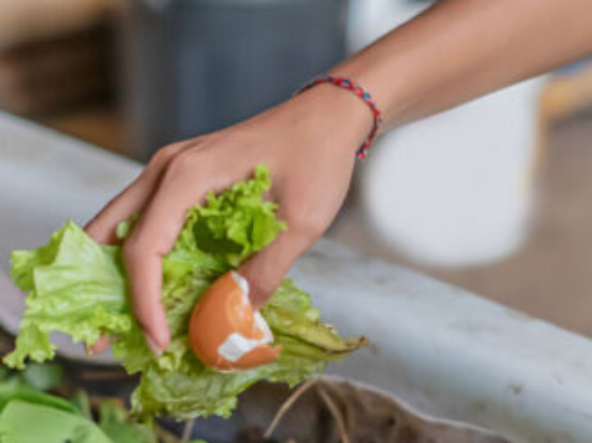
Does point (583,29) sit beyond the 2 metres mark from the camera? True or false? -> False.
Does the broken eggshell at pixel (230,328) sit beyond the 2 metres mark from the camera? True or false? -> False.
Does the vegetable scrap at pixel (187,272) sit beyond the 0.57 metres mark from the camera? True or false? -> True.
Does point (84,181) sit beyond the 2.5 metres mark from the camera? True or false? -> False.
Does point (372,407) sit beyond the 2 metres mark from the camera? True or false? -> False.
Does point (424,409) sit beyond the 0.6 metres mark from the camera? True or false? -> True.
